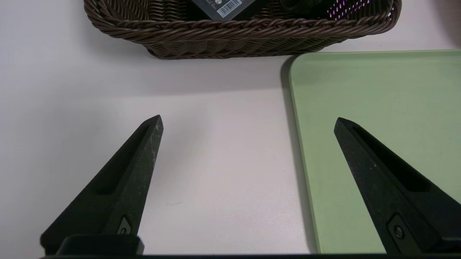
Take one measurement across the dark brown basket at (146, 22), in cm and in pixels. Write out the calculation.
Physical span ≈ 27.0 cm
Opposite edges: (99, 29), (389, 29)
Apparent span = 389 − 99 = 290 px
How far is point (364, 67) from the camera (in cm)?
32.7
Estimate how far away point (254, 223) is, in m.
0.256
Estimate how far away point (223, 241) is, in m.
0.247
